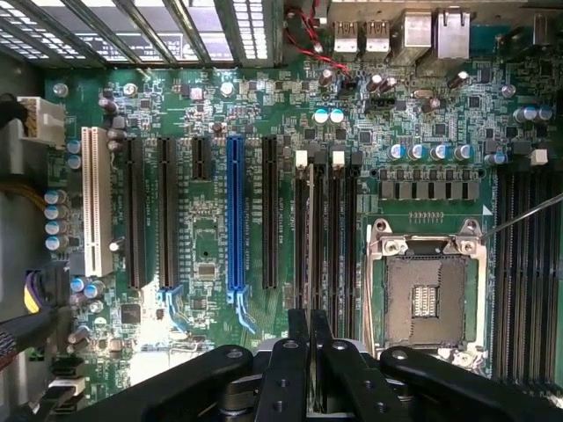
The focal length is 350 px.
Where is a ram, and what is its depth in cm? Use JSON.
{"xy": [310, 236], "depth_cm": 20.5}
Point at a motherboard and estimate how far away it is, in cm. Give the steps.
Pixel: (201, 220)
Edges: (65, 228), (497, 201)
Span in pixels = √((497 - 65)² + (228 - 201)²) = 433 px
Real span ≈ 26.6 cm
Distance from the camera = focal length · real span / span in pixels = 350 · 26.6 / 433 = 21.5 cm
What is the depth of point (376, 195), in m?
0.211
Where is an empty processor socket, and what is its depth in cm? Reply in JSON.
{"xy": [428, 294], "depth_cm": 21.2}
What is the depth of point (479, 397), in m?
0.080
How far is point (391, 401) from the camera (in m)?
0.076
